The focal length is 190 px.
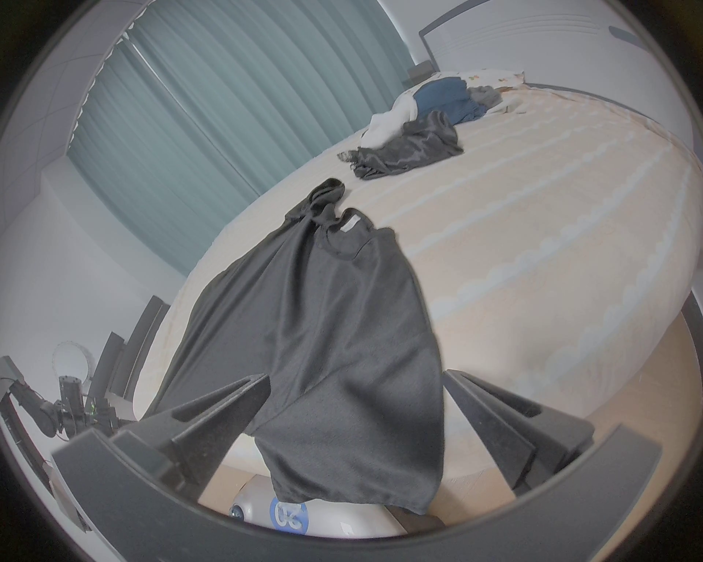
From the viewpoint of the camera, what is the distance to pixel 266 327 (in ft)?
0.762

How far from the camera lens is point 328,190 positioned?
1.128 feet

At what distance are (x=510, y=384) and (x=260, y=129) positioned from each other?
1844 mm

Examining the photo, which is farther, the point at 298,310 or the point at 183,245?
the point at 183,245

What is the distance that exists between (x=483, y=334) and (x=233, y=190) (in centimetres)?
198.8

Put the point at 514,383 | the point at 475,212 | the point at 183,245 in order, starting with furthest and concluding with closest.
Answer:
the point at 183,245, the point at 475,212, the point at 514,383

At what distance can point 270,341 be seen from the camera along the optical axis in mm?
214

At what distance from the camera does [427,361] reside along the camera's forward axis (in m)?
0.114

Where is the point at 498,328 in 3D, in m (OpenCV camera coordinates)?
(0.099, 0.032, 0.106)

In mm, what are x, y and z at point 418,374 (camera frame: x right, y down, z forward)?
(44, 61, 112)

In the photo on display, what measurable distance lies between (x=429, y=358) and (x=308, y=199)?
14.81 inches

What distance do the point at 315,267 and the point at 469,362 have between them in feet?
0.666

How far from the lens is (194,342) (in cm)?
34.0

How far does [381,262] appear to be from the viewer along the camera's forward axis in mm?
190

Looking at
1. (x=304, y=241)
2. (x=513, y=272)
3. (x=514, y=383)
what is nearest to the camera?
(x=514, y=383)

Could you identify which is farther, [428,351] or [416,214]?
[416,214]

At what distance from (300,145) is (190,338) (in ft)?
5.118

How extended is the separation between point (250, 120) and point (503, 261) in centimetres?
181.3

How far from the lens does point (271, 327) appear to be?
227 mm

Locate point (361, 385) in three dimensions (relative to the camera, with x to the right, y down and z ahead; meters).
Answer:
(0.007, 0.070, 0.117)

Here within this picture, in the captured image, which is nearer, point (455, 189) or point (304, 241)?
point (455, 189)

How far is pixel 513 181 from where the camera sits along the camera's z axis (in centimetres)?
16.9

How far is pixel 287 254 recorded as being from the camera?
1.028 ft
